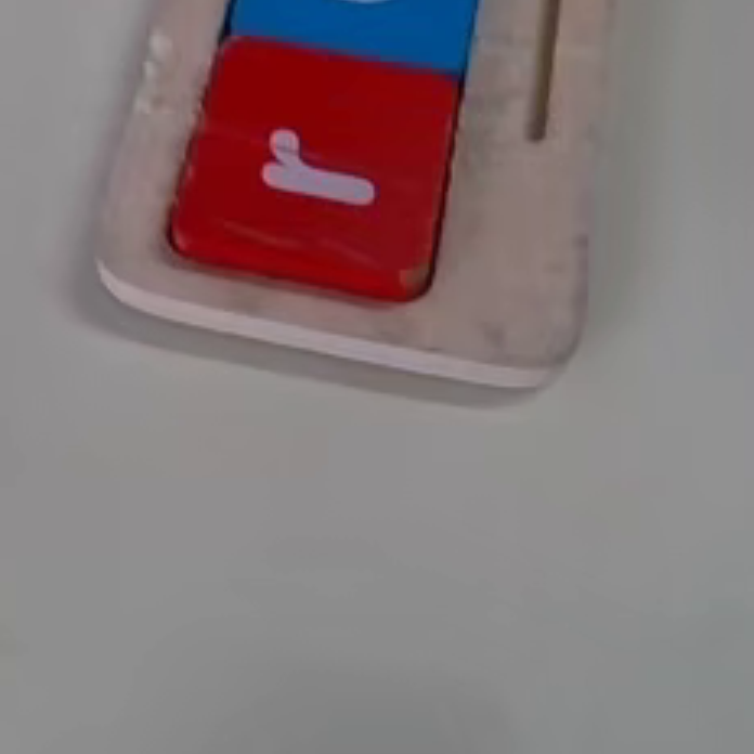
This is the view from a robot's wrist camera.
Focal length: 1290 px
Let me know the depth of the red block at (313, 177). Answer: roughly 6.2 inches
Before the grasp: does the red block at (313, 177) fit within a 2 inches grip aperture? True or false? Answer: true
